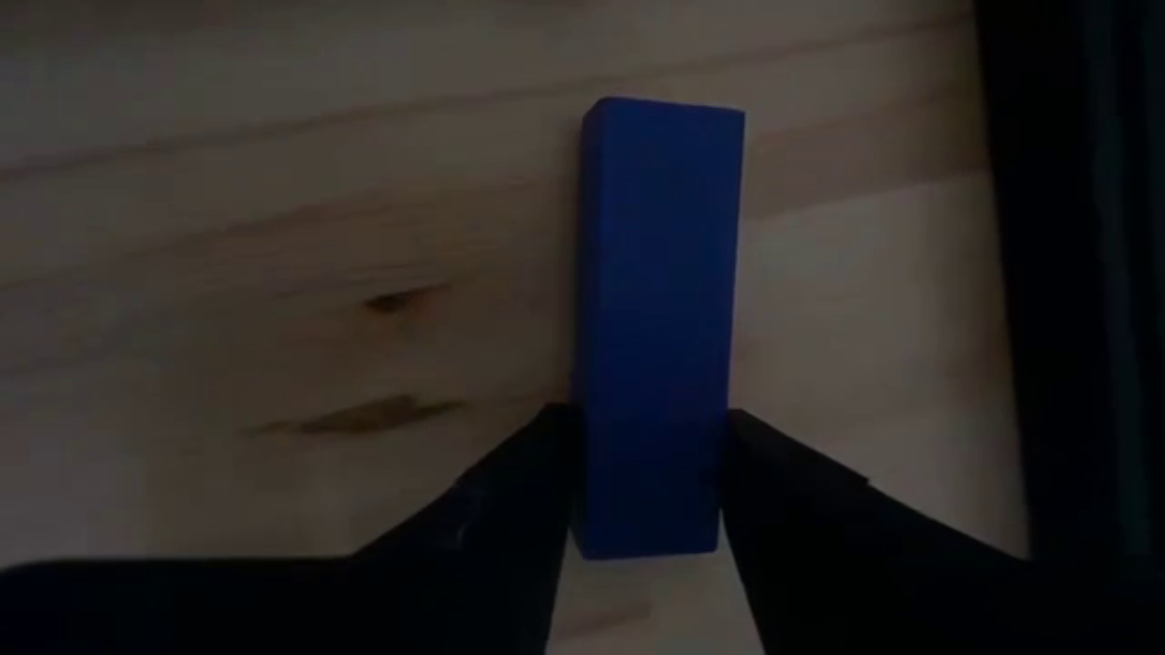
### Wider than 6 centimetres? I mean the blue block. (yes/no)
no

### I'm curious how long the blue block is.
~7 centimetres

### From the camera, how far is the blue block?
~9 centimetres

